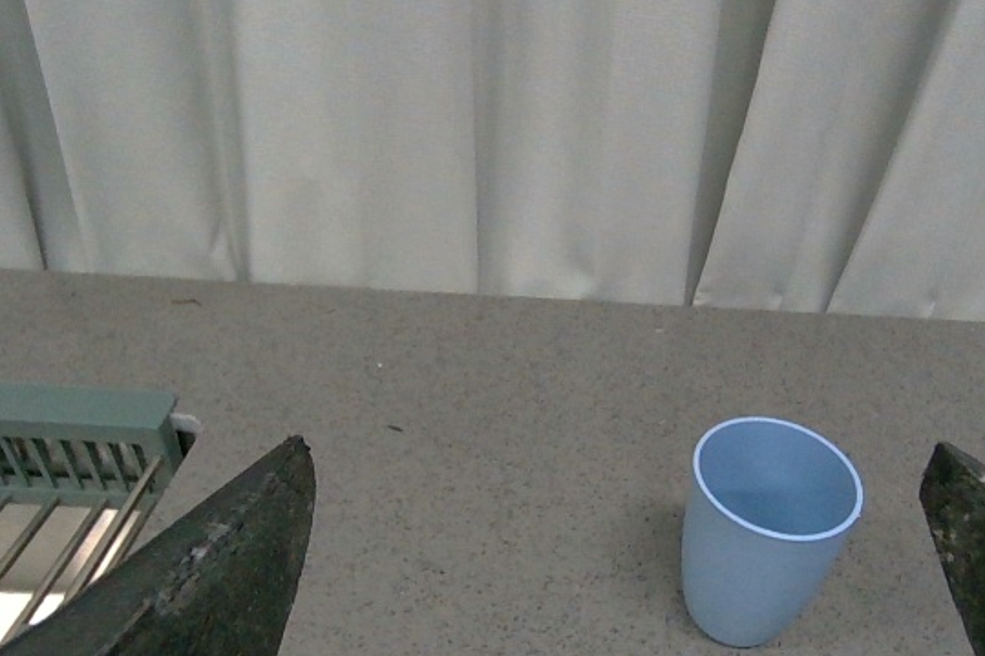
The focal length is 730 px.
<question>What side-to-side motion aligns the claw with the blue cup? Tell me briefly.</question>
<answer>From here, 115 mm right.</answer>
<question>Based on the wrist camera, what up or down move of the end effector aligns it with the blue cup? Tell me briefly.</question>
<answer>Estimate: 207 mm down.</answer>
<question>Ignoring left-right and up-down, how far ahead of the fingers along the gripper's axis is the blue cup? Tell me briefly.</question>
<answer>Approximately 218 mm.</answer>
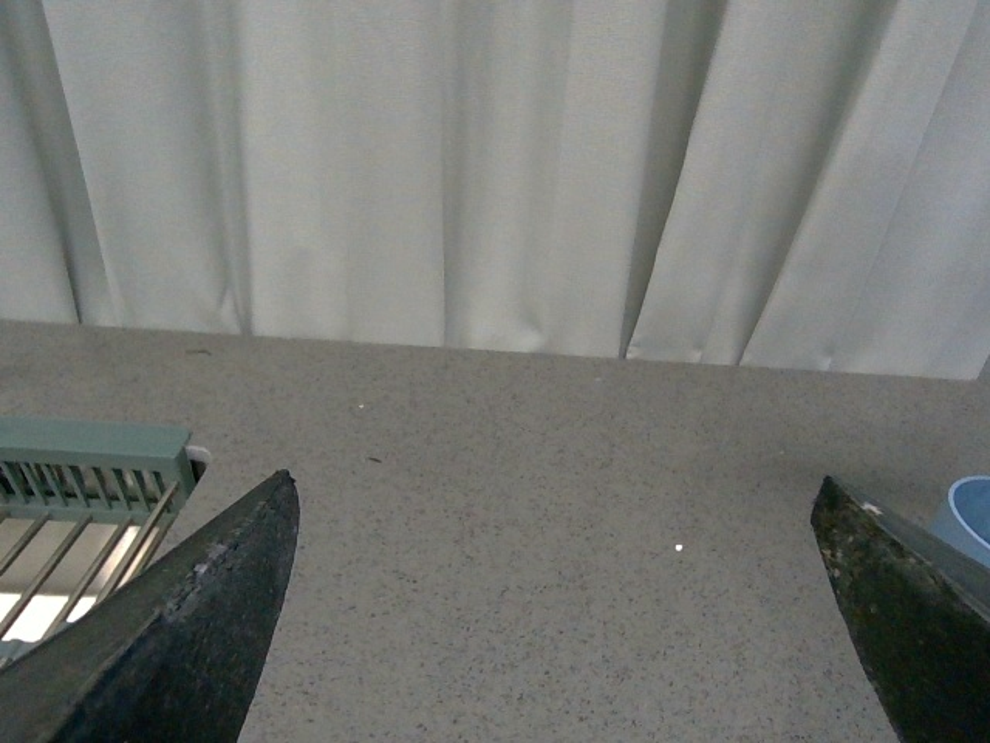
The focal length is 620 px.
<question>What side-to-side motion aligns the claw with the blue cup? Tell me briefly.</question>
<answer>From here, 255 mm right.</answer>
<question>Based on the wrist camera, what up or down move of the end effector aligns it with the blue cup? Tell me briefly.</question>
<answer>Estimate: 176 mm down.</answer>
<question>Ignoring left-right and up-down, how far ahead of the fingers along the gripper's axis is the blue cup? Tell me briefly.</question>
<answer>Approximately 181 mm.</answer>
